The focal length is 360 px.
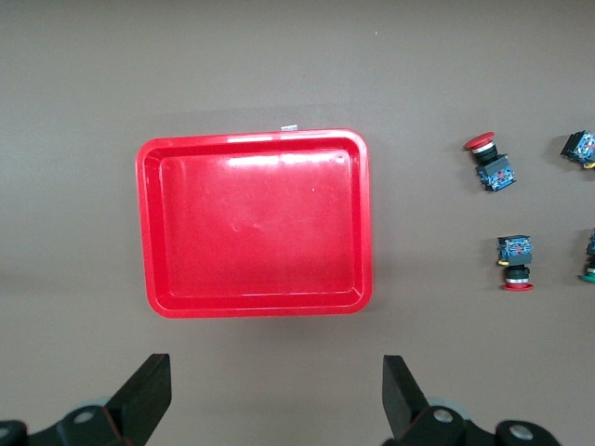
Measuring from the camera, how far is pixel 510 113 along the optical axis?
0.508 meters

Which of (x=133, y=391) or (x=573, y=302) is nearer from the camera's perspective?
(x=133, y=391)

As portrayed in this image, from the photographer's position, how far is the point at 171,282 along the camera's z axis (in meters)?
0.554

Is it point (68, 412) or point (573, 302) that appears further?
point (68, 412)

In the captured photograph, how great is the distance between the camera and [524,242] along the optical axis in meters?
0.503

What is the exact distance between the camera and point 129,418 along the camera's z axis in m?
0.116

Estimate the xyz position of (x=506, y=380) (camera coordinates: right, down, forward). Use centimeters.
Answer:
(31.5, 23.5, 54.7)

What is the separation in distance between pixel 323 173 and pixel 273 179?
0.073 meters

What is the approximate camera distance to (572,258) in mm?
525

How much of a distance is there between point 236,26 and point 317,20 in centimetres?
11.6

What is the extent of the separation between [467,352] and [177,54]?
0.620 m

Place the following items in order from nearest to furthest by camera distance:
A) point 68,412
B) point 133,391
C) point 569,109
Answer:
point 133,391, point 569,109, point 68,412

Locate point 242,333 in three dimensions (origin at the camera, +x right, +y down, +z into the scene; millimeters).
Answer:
(-90, 165, 559)

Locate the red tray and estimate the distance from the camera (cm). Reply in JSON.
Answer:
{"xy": [256, 223], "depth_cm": 53.9}

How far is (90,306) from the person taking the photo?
56.7cm

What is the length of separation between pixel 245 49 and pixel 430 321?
48.6 centimetres

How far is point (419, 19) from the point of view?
1.640ft

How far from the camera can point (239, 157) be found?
53.0 cm
